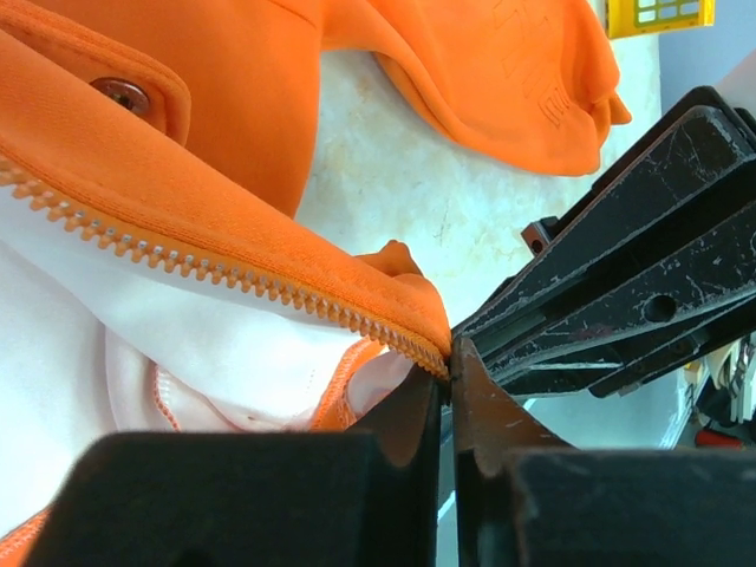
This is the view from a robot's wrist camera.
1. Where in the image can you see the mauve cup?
The camera can't see the mauve cup from here.
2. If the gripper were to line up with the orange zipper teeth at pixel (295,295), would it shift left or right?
left
